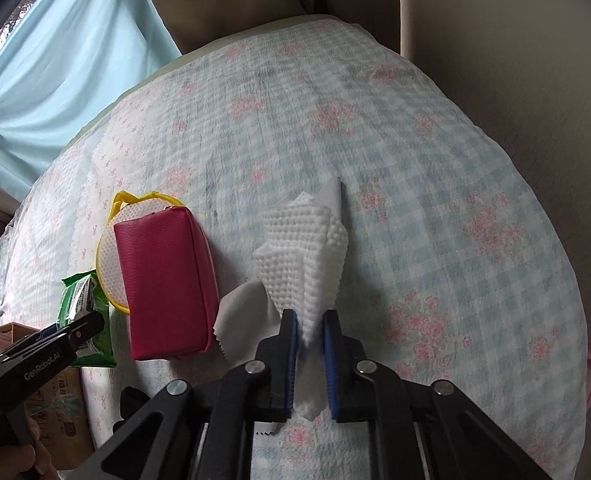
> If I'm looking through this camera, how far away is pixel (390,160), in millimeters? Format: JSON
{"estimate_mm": 186}
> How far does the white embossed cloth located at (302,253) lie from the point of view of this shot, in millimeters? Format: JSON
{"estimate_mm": 126}
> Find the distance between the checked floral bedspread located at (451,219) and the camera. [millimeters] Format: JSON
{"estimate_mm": 153}
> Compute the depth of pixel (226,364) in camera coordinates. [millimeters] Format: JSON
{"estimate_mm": 157}
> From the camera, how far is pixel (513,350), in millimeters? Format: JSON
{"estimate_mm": 105}
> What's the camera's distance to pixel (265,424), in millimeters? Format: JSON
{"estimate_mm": 132}
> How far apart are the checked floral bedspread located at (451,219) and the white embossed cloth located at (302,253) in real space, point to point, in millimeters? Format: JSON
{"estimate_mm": 111}
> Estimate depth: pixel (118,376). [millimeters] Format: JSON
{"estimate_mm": 174}
